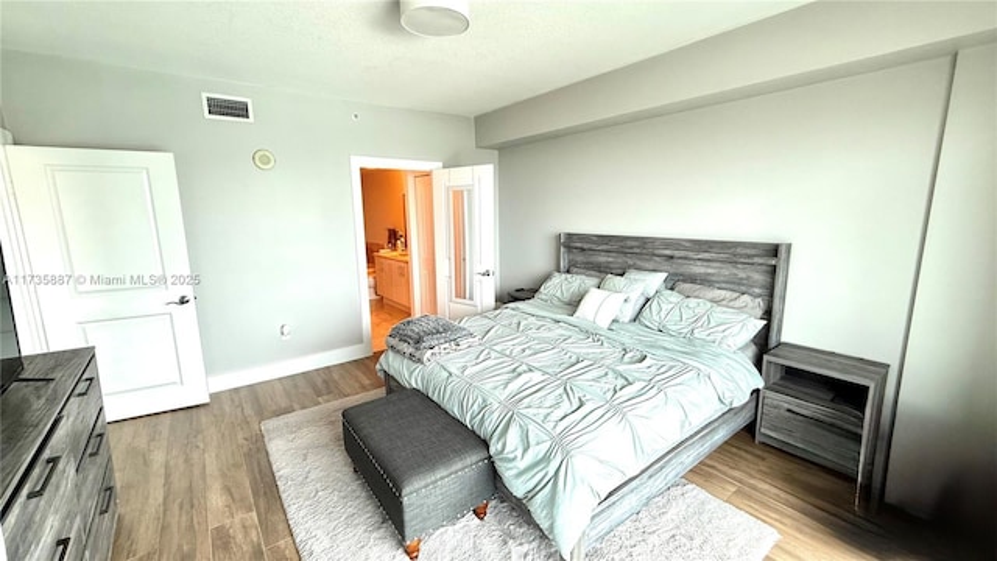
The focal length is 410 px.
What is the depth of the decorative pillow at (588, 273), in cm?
397.6
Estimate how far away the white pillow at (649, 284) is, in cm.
330.2
